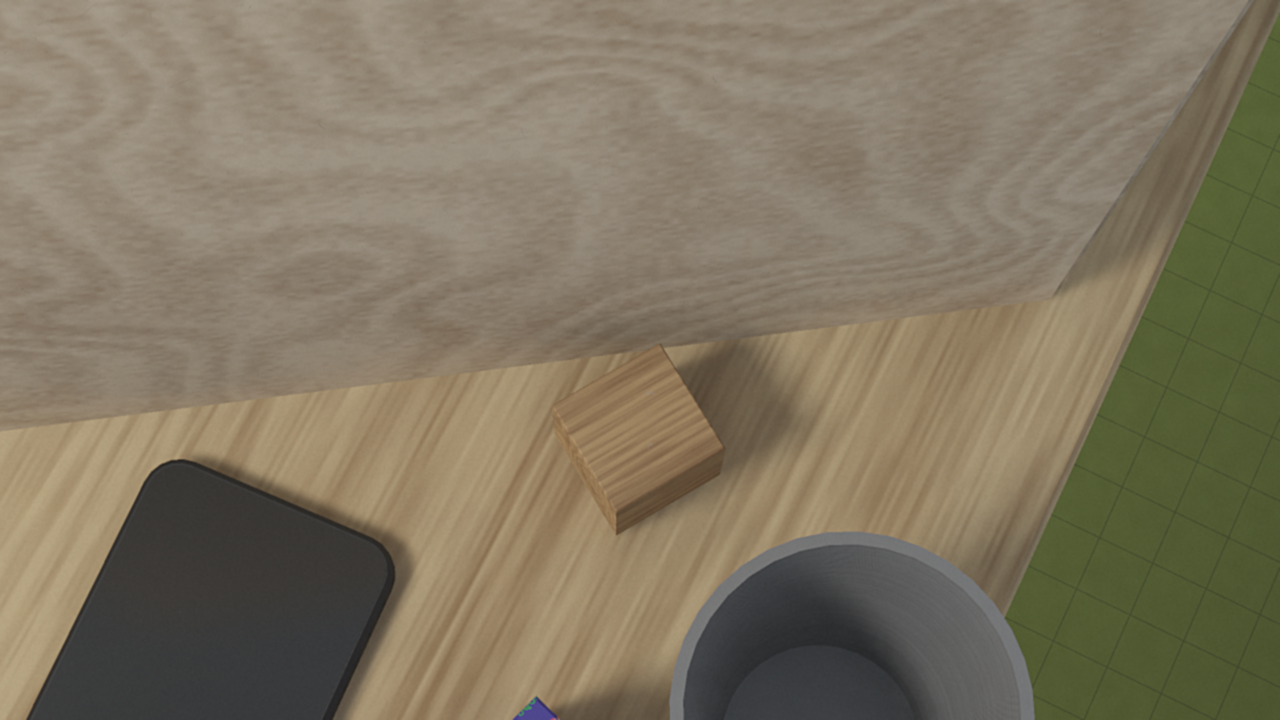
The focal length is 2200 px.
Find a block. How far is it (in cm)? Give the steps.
Pixel: (638, 439)
Opposite edges: (602, 376), (674, 500)
Size in the image = √((674 - 602)² + (500 - 376)²) = 143 px
True size ≈ 3.8 cm
Depth = focal length × true size / size in the image = 2200 × 3.8 / 143 = 58.5 cm
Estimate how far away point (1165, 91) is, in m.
0.46
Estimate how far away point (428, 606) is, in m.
0.58
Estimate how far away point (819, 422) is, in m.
0.59
